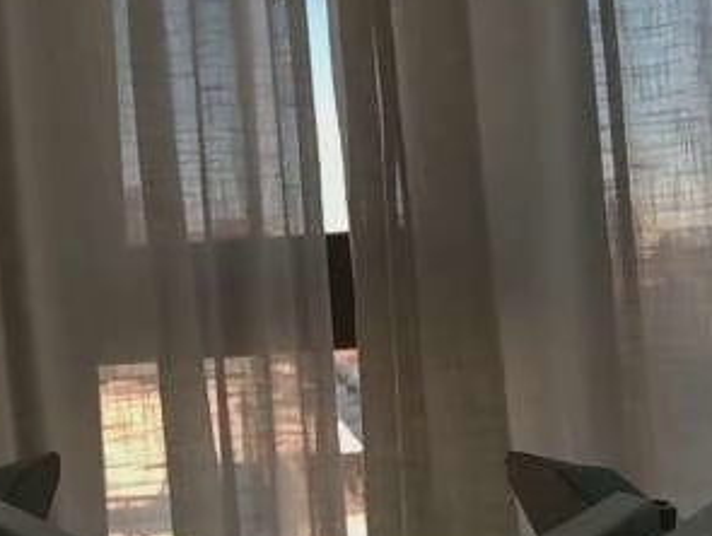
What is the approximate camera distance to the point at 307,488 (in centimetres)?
90.9

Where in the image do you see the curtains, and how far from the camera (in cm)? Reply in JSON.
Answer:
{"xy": [189, 95], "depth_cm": 91.0}

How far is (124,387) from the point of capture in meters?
0.891

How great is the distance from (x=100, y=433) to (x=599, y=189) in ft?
1.732

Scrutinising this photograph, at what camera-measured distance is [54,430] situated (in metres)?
0.859

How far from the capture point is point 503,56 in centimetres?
92.1

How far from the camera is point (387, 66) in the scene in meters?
0.907

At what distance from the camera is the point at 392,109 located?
2.967 feet

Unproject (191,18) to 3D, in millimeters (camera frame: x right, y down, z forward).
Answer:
(-160, -243, 910)

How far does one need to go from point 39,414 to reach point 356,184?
1.192 feet

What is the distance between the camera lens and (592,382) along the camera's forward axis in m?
0.923

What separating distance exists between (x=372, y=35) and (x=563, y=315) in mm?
318

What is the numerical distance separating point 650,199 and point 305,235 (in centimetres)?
33.3

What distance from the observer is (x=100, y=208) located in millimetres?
901

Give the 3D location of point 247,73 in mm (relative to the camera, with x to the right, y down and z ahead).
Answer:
(-106, -189, 915)
